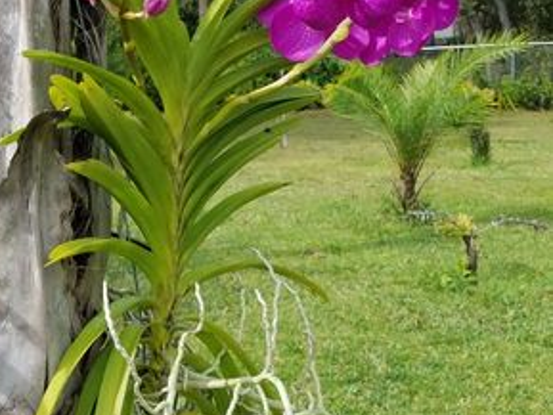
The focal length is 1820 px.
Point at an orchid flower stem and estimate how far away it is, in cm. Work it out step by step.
Location: (284, 79)
Edges: (203, 129), (351, 27)
Size in the image = √((351 - 203)² + (129 - 27)²) = 180 px
True size ≈ 18.2 cm
Depth = focal length × true size / size in the image = 1820 × 18.2 / 180 = 184.0 cm
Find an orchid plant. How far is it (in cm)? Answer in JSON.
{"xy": [217, 136], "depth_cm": 199.3}
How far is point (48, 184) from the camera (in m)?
1.839
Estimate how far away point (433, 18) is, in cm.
192.3
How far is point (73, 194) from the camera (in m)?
1.881
